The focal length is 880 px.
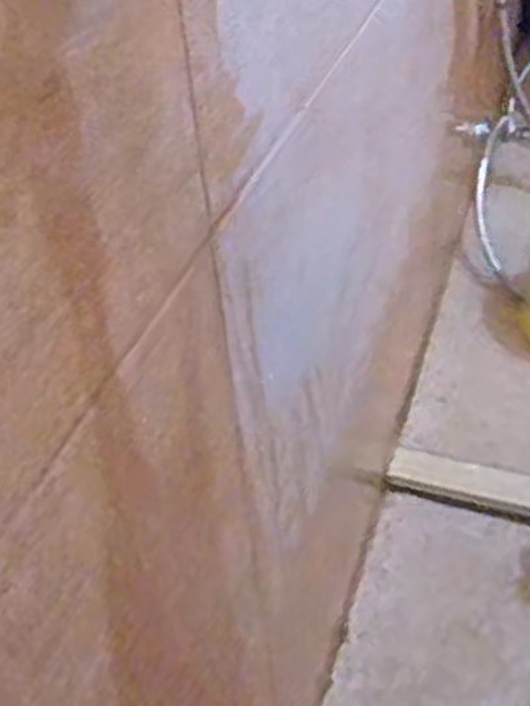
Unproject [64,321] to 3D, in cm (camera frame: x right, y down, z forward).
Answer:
(-6.2, -1.1, 27.2)

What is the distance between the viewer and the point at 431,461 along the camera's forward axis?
84.7 cm

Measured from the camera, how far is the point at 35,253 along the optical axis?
0.817 feet

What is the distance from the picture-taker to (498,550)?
786mm

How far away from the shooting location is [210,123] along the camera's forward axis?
34.4 cm

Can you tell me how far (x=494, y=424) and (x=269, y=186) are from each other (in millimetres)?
513

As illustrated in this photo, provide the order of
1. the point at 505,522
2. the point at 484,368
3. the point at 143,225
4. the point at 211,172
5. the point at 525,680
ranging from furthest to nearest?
the point at 484,368
the point at 505,522
the point at 525,680
the point at 211,172
the point at 143,225

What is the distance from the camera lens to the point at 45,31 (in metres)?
0.23

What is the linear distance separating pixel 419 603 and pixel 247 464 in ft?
1.15

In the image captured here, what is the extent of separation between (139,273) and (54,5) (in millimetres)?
106

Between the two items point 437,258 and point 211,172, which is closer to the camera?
point 211,172

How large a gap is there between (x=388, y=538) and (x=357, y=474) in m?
0.06

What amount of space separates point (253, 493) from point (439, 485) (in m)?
0.39

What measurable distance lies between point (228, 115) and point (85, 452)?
151 millimetres

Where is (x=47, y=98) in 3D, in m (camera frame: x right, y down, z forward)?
(-0.062, -0.072, 0.238)

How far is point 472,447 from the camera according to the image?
2.787 feet

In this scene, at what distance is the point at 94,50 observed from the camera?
255 millimetres

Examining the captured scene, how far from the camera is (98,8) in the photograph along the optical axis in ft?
0.83

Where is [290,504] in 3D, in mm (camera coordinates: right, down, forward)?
(15, 85, 551)

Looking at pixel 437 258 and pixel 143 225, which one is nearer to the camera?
pixel 143 225

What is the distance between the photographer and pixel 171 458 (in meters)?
0.37

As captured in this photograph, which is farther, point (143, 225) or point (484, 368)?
point (484, 368)

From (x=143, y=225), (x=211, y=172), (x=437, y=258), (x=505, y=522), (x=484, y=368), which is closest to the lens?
(x=143, y=225)
